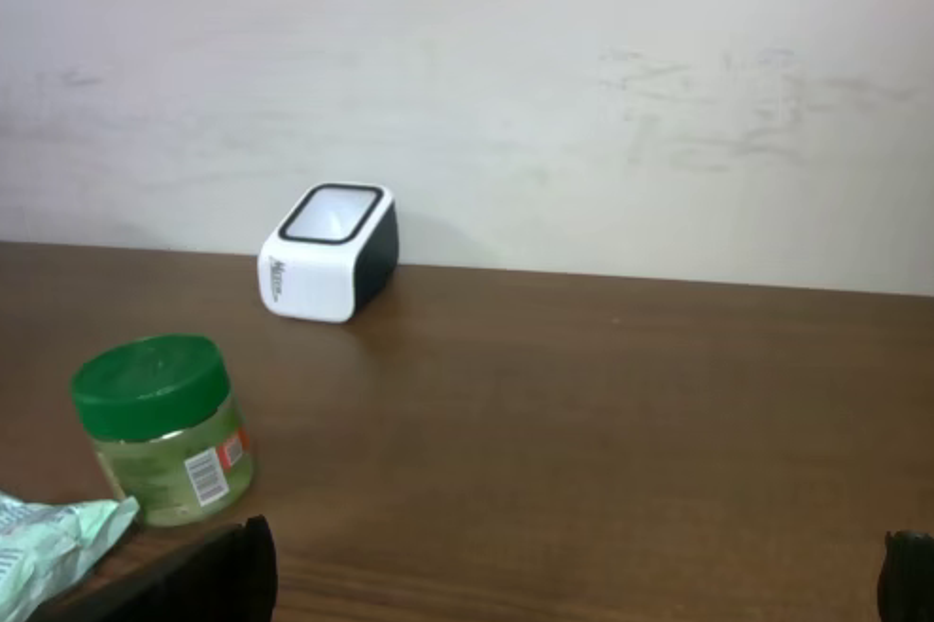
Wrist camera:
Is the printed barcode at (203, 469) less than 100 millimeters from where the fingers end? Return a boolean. false
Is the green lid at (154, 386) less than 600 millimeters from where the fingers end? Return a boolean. true
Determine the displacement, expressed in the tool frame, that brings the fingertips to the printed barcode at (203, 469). left 186 millimeters, then down 122 millimeters, then forward 185 millimeters
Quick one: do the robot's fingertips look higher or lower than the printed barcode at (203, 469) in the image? lower
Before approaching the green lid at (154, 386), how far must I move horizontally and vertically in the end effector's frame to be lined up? left 198 millimeters, then down 72 millimeters
